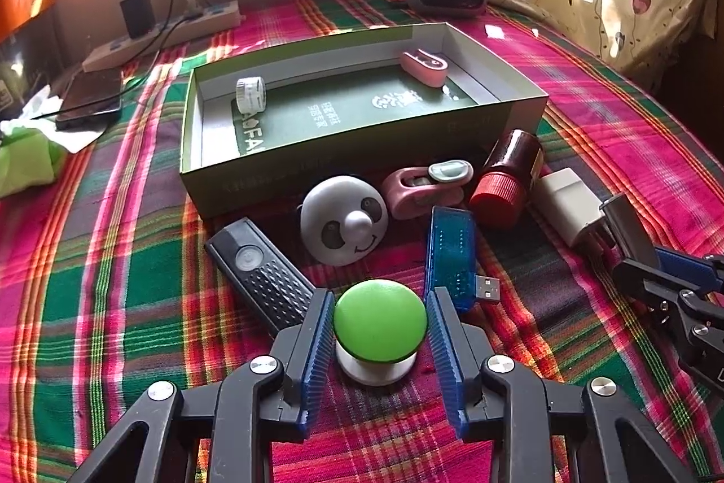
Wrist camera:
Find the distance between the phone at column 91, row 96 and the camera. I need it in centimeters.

About 26.6 centimeters.

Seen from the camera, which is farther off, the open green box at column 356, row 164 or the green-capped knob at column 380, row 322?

The open green box.

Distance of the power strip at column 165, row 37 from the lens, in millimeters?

About 379 millimeters.

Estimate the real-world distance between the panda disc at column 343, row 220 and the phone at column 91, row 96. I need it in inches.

About 13.2 inches.

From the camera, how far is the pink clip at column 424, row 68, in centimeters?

About 27.5 centimeters.

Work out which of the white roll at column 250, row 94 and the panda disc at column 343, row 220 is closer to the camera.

The panda disc.

